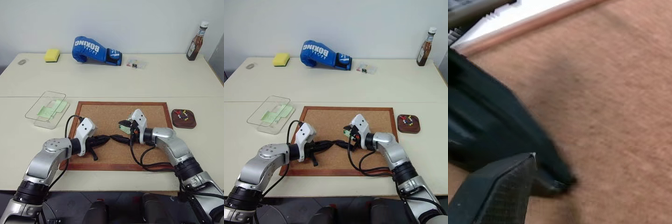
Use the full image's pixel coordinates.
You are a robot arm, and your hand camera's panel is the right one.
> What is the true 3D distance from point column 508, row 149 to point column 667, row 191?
Around 5.5 centimetres
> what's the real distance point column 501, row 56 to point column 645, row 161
Around 13.2 centimetres
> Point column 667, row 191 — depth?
Around 10.8 centimetres
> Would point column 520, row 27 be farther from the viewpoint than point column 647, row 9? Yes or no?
Yes
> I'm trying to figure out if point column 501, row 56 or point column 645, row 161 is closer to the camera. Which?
Point column 645, row 161
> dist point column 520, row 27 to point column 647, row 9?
Around 8.6 centimetres
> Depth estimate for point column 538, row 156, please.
Around 12.1 centimetres
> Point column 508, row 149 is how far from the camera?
Around 11.8 centimetres
